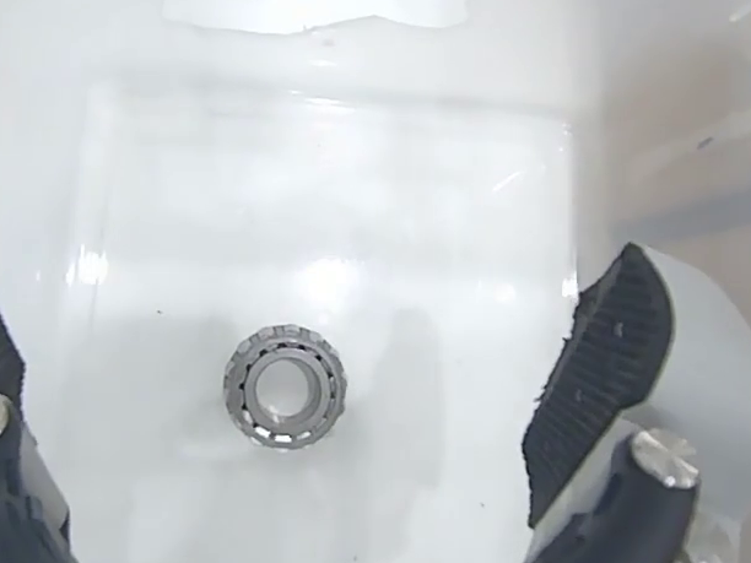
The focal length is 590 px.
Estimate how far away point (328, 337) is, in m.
0.190
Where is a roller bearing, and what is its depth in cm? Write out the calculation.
Pixel: (282, 389)
Opposite edges: (285, 325), (285, 449)
Size in pixels = 449 − 325 = 124 px
Physical size ≈ 3.6 cm
Distance = focal length × physical size / size in pixels = 590 × 3.6 / 124 = 17.1 cm
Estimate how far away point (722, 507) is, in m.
0.078
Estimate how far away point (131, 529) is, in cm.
17.9
